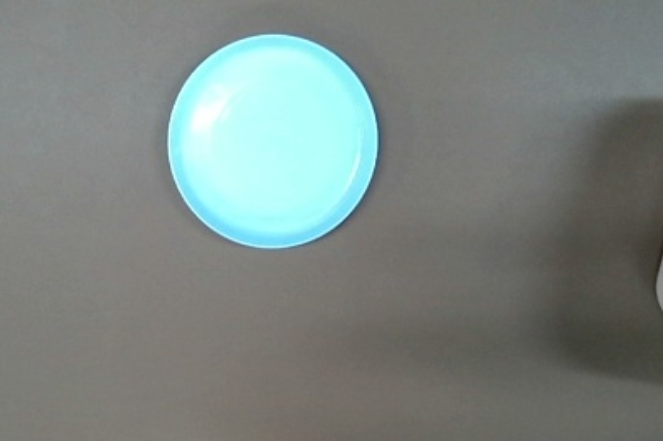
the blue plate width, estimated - 18.5 cm.
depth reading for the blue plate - 57.1 cm.
